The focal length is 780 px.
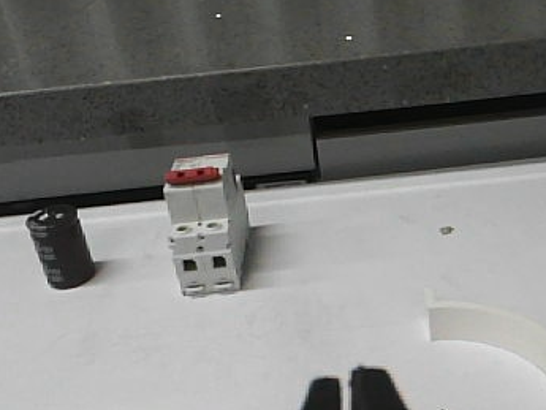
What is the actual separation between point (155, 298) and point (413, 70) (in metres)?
0.23

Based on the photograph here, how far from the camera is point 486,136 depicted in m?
0.56

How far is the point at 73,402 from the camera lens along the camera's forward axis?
409 millimetres

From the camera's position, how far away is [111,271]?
521 mm

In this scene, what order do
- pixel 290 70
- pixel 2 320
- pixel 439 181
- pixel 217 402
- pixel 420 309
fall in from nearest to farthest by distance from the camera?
pixel 217 402, pixel 420 309, pixel 2 320, pixel 290 70, pixel 439 181

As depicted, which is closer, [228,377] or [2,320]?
[228,377]

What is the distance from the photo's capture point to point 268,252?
20.14 inches

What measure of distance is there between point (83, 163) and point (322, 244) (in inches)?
7.77

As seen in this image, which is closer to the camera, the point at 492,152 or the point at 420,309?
the point at 420,309

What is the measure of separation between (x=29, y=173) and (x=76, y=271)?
12.8 cm

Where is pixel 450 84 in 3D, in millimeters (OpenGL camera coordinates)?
(120, 82, -524)

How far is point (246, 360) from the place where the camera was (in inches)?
16.37

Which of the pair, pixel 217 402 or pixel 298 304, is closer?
pixel 217 402

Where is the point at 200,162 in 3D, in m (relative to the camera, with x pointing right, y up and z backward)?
(-0.044, 0.026, -0.483)

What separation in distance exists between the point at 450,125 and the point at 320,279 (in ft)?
0.55

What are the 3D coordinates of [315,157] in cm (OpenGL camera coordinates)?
(3.2, 3.5, -58.1)

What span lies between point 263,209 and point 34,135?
16.7 centimetres

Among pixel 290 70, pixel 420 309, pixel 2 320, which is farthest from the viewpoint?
pixel 290 70

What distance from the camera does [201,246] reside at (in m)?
0.46

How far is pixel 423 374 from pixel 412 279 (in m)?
0.09

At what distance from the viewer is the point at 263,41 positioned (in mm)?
582

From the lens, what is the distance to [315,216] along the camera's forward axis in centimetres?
54.5

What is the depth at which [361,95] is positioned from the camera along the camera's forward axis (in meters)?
0.53
